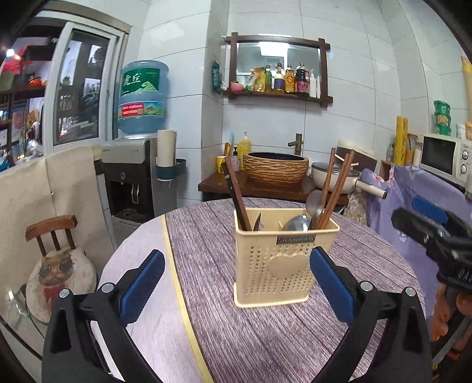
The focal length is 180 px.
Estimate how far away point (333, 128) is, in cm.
108.8
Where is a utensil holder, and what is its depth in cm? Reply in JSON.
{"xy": [274, 274], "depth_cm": 23.1}
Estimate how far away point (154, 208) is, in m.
0.81
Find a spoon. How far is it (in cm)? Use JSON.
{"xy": [313, 205], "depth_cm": 25.0}
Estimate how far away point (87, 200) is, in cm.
67.9
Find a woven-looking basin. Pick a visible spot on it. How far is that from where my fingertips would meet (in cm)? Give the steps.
Where the fingertips would meet: pixel (236, 245), depth: about 13.1 cm
Woven-looking basin: pixel (262, 166), depth: about 87.3 cm
Ahead = object depth - fingertip depth = 87.3 - 13.1 = 74.2 cm
Right of the fingertips: about 13.0 cm
Down from the fingertips: about -18.7 cm
Total distance = sqrt(ahead^2 + right^2 + down^2) = sqrt(74.2^2 + 13.0^2 + (-18.7)^2) = 77.6 cm
